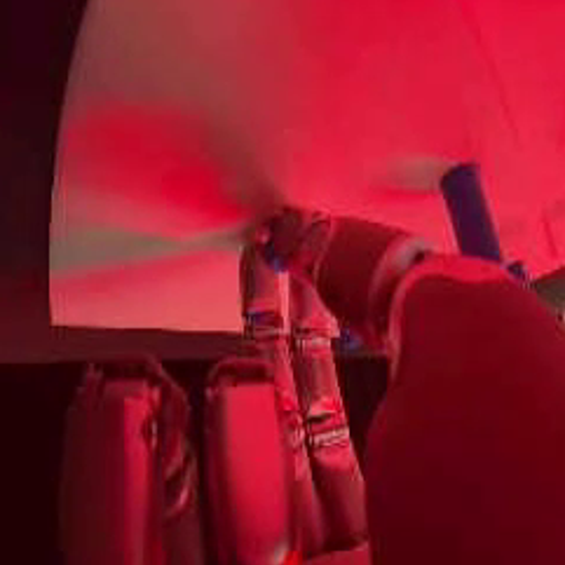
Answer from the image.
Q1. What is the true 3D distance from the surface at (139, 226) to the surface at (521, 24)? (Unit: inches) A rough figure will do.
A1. 6

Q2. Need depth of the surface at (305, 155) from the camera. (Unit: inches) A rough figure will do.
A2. 5

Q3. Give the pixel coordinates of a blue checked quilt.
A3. Not found.

